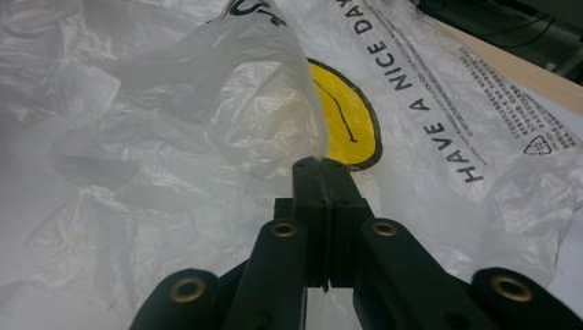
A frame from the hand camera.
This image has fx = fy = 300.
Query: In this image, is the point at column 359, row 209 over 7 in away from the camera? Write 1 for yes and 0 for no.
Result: 0
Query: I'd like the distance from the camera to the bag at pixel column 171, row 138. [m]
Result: 0.226 m.
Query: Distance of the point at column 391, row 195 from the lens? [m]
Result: 0.227 m.
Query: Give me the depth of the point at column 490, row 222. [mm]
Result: 219 mm.
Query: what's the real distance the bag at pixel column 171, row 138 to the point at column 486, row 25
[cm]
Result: 193.5 cm.
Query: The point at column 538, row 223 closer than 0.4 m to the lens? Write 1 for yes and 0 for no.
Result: 1
